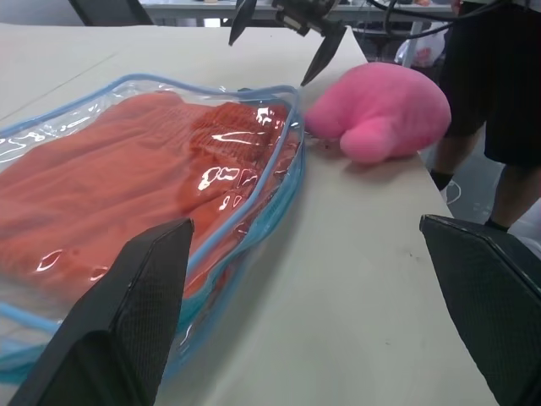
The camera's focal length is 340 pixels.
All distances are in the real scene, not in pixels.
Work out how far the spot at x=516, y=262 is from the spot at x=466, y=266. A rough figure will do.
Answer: 13 millimeters.
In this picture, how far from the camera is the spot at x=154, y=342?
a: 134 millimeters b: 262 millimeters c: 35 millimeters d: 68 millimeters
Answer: d
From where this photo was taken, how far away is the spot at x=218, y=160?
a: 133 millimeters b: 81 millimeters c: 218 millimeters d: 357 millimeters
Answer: c
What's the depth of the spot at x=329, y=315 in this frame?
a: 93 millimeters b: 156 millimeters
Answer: b
